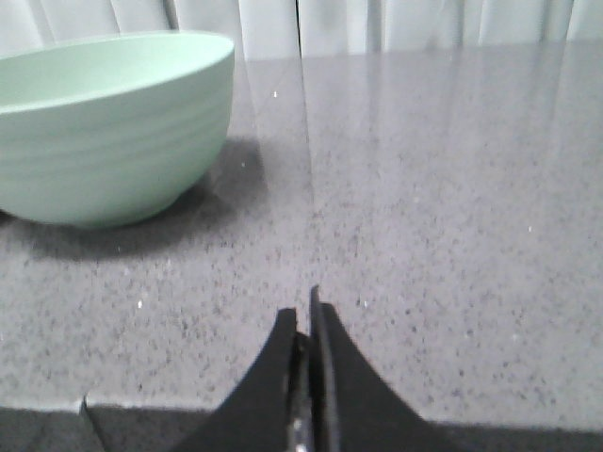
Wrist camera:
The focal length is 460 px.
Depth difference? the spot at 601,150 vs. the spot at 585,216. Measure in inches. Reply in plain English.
The depth gap between the spot at 585,216 and the farther spot at 601,150 is 2.9 inches.
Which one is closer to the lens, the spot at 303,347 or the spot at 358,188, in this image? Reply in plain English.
Looking at the spot at 303,347 and the spot at 358,188, what sits nearer the lens is the spot at 303,347.
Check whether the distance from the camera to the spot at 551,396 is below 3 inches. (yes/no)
No
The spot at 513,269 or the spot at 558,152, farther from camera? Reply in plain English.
Comparing the spot at 513,269 with the spot at 558,152, the object at greater depth is the spot at 558,152.
